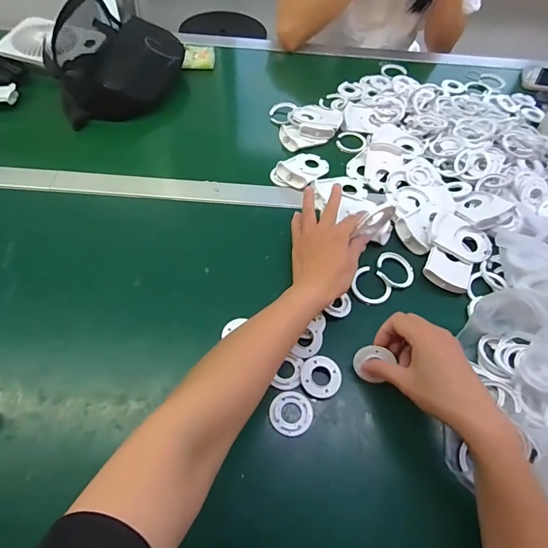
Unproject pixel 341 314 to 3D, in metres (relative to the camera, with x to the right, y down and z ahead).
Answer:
(0.081, 0.048, 0.476)

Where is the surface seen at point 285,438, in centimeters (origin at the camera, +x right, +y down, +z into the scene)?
(1.2, 16.3, 39.4)

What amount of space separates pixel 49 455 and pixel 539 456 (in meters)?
0.463

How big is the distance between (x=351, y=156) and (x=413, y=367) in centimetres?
39.2

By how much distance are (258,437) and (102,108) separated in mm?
574

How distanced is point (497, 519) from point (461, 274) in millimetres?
287

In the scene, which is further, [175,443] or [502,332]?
[502,332]

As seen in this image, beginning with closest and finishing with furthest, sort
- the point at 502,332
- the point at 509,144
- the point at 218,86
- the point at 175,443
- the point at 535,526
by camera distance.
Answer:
the point at 175,443, the point at 535,526, the point at 502,332, the point at 509,144, the point at 218,86

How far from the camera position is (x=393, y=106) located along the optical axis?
69.8 centimetres

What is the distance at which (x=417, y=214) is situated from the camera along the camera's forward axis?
1.820 feet

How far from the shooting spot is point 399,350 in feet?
1.389

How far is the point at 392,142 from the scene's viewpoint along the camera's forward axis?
25.92 inches

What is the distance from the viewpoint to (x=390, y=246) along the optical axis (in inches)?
21.78

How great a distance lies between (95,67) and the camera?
0.664 m

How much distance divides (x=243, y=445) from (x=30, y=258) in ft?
1.175

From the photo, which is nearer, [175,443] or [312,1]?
[175,443]

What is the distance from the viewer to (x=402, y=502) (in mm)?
376

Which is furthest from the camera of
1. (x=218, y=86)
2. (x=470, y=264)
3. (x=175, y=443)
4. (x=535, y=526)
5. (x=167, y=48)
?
(x=218, y=86)

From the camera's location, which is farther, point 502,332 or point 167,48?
point 167,48

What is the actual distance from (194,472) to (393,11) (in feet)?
3.365

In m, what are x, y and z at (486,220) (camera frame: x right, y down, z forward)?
(0.284, -0.071, 0.530)

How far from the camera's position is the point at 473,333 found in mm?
456

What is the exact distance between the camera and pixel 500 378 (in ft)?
1.395
